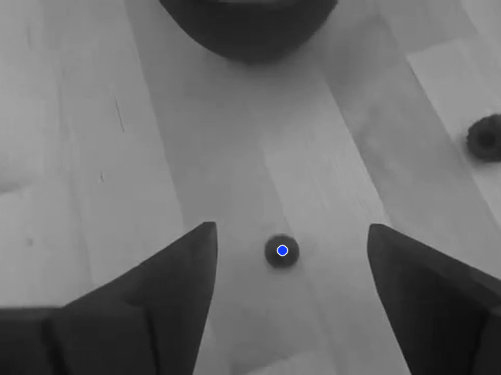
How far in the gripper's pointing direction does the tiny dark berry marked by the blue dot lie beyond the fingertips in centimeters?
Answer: 3.8
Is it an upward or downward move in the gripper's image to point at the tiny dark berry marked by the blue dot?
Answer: down
